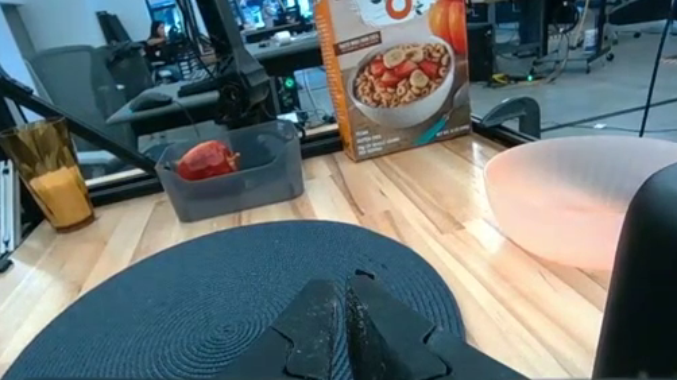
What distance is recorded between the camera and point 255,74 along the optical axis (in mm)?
688

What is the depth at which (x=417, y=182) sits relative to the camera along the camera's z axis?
58.9 centimetres

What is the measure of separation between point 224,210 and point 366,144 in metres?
0.234

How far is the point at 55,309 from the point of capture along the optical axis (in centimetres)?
42.8

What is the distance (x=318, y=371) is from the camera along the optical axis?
0.059 meters

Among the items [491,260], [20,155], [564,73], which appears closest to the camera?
[491,260]

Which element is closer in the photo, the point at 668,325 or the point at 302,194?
the point at 668,325

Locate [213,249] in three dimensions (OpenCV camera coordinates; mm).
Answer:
(-146, 70, 496)

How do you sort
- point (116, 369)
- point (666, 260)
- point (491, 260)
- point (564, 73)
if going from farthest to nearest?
point (564, 73), point (491, 260), point (116, 369), point (666, 260)

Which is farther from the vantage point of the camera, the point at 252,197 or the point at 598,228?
the point at 252,197

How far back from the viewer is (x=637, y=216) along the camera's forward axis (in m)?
0.145

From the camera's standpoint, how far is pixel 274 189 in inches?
23.49

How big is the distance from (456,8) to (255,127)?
0.326 metres

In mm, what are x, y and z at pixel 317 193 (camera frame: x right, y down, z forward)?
(-30, 5, 608)

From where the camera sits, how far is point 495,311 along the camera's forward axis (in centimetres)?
34.0

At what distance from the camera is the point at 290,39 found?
4.092 ft

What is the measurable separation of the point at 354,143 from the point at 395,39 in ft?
0.511

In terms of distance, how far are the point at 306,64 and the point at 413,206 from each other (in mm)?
759

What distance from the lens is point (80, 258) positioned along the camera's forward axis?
535mm

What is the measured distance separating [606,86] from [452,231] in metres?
4.227

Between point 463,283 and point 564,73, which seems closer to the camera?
point 463,283

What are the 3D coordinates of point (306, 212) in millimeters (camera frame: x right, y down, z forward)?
(-42, 29, 557)

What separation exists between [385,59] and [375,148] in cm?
13.0
